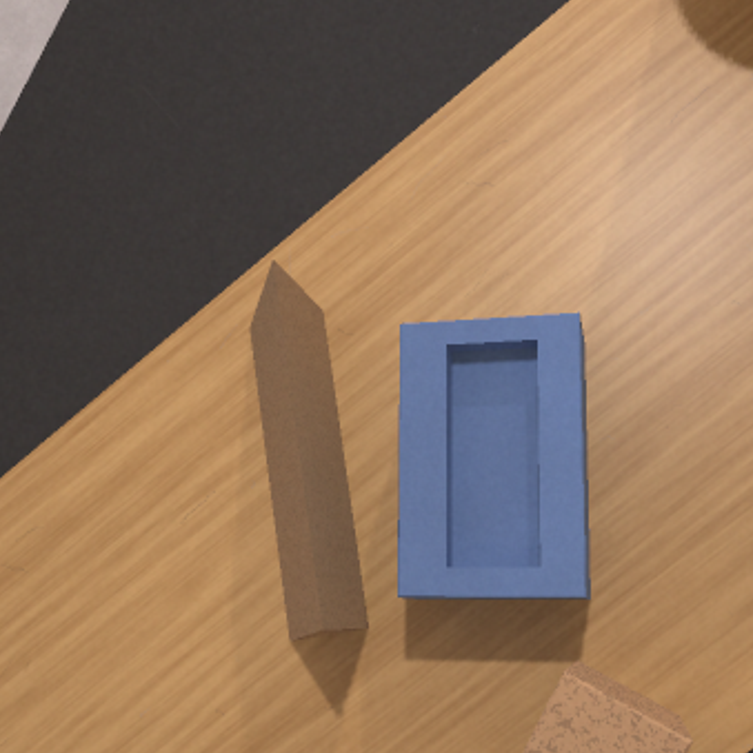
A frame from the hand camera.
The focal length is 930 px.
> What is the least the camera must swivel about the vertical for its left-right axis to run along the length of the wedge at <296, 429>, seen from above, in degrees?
81
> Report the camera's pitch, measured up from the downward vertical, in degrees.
21
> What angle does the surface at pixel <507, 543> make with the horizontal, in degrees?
0
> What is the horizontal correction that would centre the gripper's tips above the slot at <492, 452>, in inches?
3
